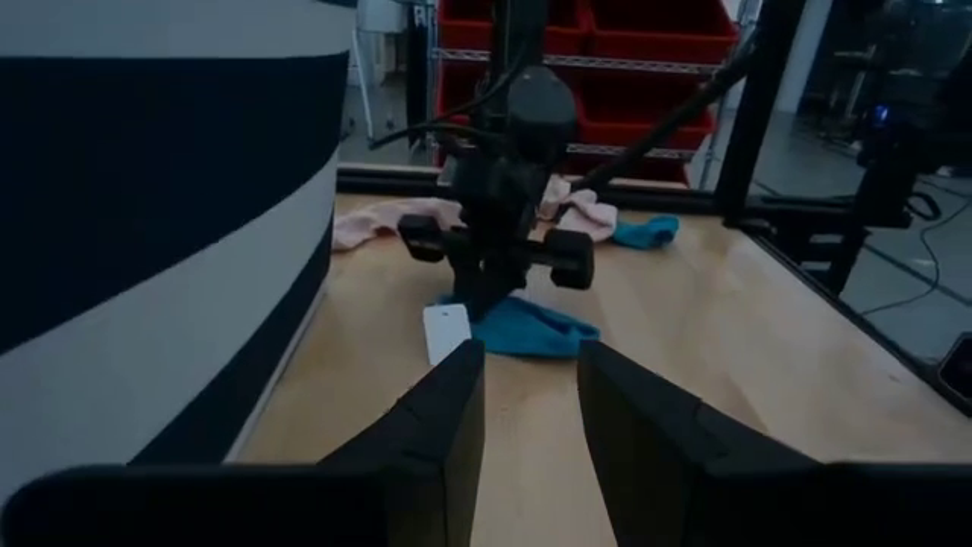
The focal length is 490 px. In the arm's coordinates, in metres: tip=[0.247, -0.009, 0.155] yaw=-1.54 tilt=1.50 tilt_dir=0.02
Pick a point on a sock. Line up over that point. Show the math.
Sock: pixel (523, 328)
Going straight down, the gripper lands: below the image
Error right in the image: about 0.028 m
Error up in the image: about 0.269 m
Image right, in the arm's axes = (cos(yaw), sin(yaw)) = (cos(-1.54), sin(-1.54)) = (0.031, -1.000)
Image up, in the arm's axes = (-sin(yaw), cos(yaw)) = (1.000, 0.031)
Move = error right * image right + error up * image up = 0.028 * (0.031, -1.000) + 0.269 * (1.000, 0.031) = (0.270, -0.020) m
Target = tip + move = (0.247, -0.009) + (0.270, -0.020) = (0.517, -0.029) m
Distance to move = sqrt(0.270^2 + (-0.020)^2) = 0.271 m
Already lined up (within 0.02 m)? 0.271 >= 0.02, so no
